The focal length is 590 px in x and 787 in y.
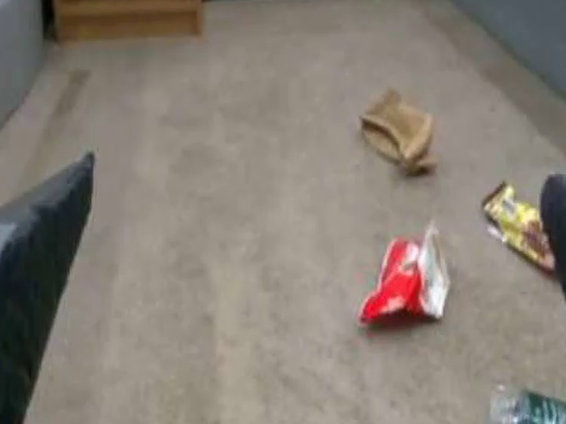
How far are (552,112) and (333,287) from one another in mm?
700

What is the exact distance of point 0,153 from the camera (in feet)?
3.580

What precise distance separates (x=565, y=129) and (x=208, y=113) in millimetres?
718

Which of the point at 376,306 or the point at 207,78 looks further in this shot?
the point at 207,78

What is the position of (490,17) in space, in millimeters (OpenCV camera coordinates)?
(570, -400, 1604)

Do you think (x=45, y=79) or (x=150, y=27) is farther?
(x=150, y=27)

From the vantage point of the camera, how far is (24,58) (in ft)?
4.185

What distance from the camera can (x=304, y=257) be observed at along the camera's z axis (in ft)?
2.781

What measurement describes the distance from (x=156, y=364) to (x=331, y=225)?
0.333 meters

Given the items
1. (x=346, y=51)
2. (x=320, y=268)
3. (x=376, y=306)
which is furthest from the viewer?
(x=346, y=51)

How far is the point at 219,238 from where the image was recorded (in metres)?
0.879

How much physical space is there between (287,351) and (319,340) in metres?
0.041

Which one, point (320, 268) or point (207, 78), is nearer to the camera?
point (320, 268)

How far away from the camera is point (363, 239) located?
879 millimetres

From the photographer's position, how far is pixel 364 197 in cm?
96.9

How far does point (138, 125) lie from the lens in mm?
1183

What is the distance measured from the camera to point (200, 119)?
120.2 cm

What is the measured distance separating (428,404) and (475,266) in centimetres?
23.7

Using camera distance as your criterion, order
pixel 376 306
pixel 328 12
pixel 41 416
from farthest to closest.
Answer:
pixel 328 12
pixel 376 306
pixel 41 416

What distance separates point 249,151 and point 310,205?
19.9cm

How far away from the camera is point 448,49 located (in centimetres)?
152.4

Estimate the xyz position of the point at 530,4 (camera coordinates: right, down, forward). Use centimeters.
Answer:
(58.4, -36.8, 138.0)

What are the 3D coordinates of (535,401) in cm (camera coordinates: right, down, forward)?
(23.6, 13.3, 55.5)
